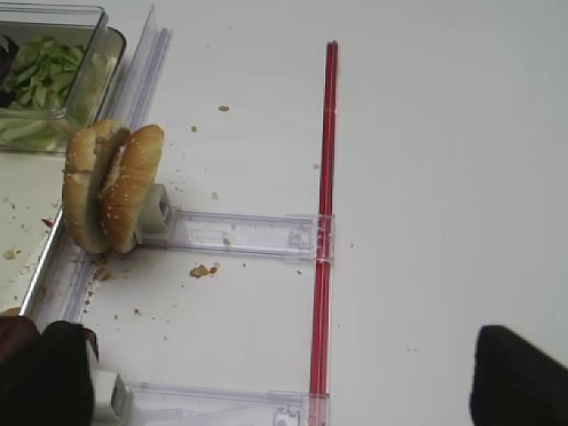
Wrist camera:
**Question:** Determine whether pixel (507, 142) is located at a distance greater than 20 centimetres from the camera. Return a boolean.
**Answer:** True

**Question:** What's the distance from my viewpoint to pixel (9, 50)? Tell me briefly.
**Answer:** Pixel (9, 50) sits about 50.0 centimetres away.

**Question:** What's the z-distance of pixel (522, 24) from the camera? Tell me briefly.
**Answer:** About 56.3 centimetres from the camera.

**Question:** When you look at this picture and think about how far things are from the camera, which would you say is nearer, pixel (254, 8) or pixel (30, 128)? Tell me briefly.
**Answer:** Pixel (30, 128).

